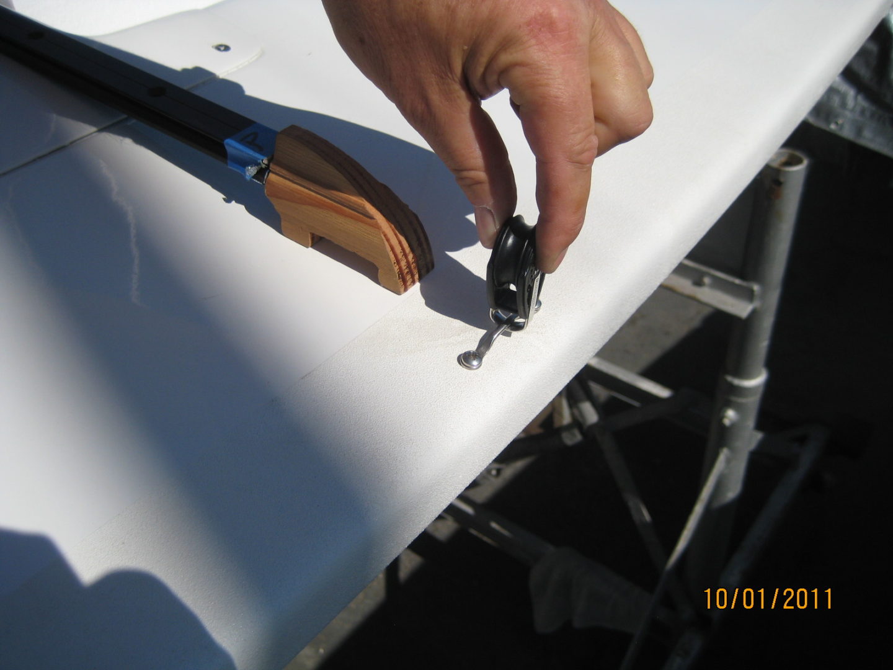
Of the point at column 307, row 58 and the galvanized pipe at column 746, row 360, the lower depth value goes to the point at column 307, row 58.
The point at column 422, row 371 sits 0.93 m from the camera.
From the lens, the point at column 784, row 66 is about 1.27 m away.
Seen from the camera, the point at column 741, row 304 lies at a depth of 1.59 m.
The 3D distance between the galvanized pipe at column 746, row 360 and the point at column 422, row 371 comes to 0.86 m.
A straight line from the point at column 741, row 304 to the point at column 784, row 66 would be 0.41 m long.
